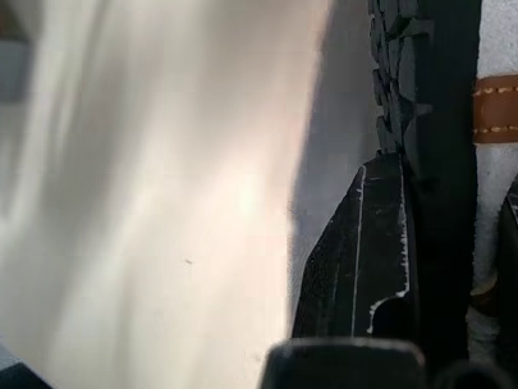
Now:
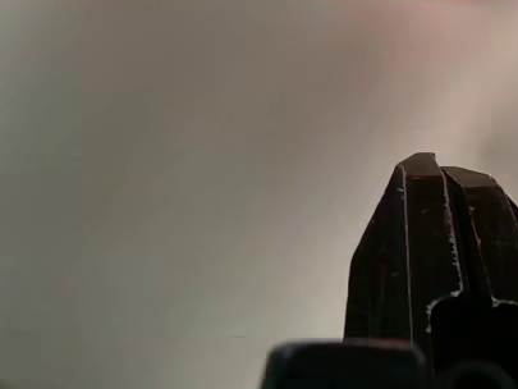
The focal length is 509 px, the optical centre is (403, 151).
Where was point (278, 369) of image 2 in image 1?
on the gripper
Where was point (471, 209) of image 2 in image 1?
on the gripper
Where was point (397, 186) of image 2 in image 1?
on the gripper
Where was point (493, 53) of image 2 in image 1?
out of view
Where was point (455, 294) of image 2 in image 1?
on the gripper
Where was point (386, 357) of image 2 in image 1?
on the gripper
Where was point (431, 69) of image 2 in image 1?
out of view
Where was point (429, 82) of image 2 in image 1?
out of view
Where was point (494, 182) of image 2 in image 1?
on the gripper
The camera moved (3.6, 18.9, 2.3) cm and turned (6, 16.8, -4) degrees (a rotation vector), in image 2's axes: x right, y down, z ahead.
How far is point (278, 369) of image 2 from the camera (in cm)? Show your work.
In image 1: it moves with the camera, so can't triangulate
Depth ≈ 5.5 cm
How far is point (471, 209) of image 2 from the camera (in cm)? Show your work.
In image 1: it moves with the camera, so can't triangulate
Depth ≈ 7.4 cm
